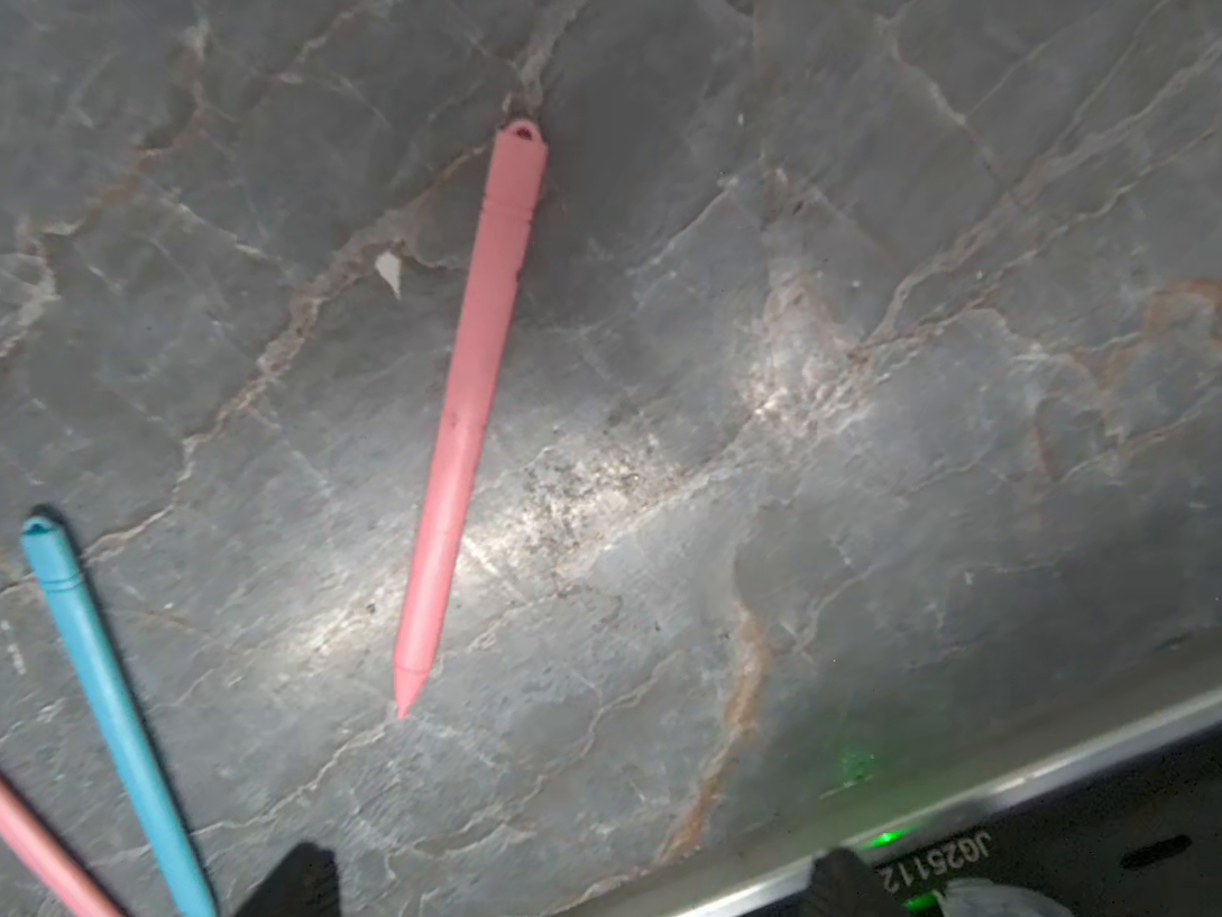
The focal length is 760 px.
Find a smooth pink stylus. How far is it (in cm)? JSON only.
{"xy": [522, 150], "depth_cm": 12.7}
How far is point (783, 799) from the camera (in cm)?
18.7
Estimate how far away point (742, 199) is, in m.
0.135
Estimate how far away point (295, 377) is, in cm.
14.6
